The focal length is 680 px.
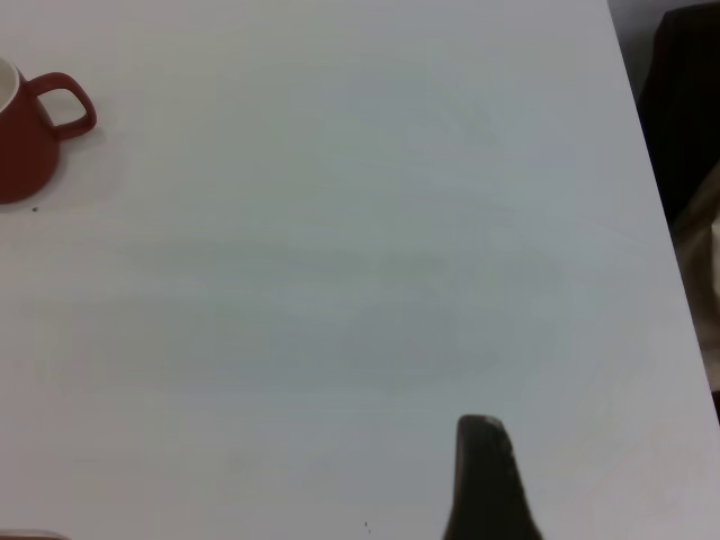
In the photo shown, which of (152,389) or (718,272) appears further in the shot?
(718,272)

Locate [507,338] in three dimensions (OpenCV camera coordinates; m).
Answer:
(0.114, 0.046, 0.508)

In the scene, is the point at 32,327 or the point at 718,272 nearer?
the point at 32,327

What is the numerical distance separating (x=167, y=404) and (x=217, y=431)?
41 millimetres

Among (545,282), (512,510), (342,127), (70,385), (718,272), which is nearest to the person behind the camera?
(512,510)

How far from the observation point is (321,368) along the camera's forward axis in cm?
49.0

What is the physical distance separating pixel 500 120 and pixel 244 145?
0.227 metres

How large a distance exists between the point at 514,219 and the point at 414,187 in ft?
0.284

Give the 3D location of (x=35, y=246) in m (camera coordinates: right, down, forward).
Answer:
(-0.243, -0.022, 0.528)

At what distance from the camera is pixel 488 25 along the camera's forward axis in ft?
2.216

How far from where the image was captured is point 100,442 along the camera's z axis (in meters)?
0.456

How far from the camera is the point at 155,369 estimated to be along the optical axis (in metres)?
0.483

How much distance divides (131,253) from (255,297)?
10.4cm

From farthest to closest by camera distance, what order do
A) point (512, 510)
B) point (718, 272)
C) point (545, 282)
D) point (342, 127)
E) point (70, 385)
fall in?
point (718, 272)
point (342, 127)
point (545, 282)
point (70, 385)
point (512, 510)

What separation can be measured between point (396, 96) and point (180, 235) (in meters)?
0.235

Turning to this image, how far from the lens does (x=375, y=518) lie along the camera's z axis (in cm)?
44.1

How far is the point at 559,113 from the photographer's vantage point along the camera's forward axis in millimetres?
622

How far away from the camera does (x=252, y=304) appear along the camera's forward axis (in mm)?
512

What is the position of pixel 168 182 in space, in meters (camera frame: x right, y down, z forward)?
(-0.152, -0.076, 0.563)

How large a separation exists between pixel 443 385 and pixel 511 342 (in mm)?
63

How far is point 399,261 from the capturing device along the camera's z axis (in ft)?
1.762

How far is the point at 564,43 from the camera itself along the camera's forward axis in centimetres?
66.8
